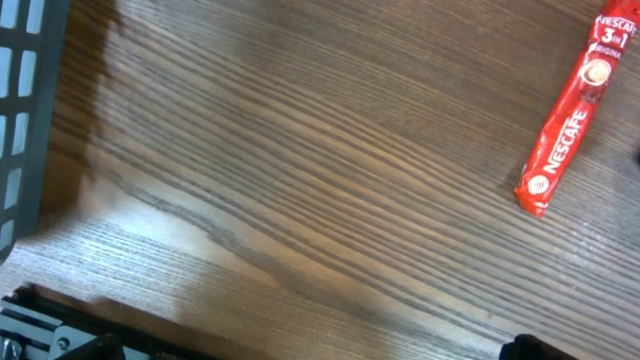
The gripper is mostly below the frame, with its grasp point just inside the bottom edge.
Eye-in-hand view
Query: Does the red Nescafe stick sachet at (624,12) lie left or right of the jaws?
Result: right
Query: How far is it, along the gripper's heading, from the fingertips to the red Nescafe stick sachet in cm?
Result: 22.2 centimetres
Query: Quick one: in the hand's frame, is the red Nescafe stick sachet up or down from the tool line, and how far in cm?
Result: up: 7.7 centimetres
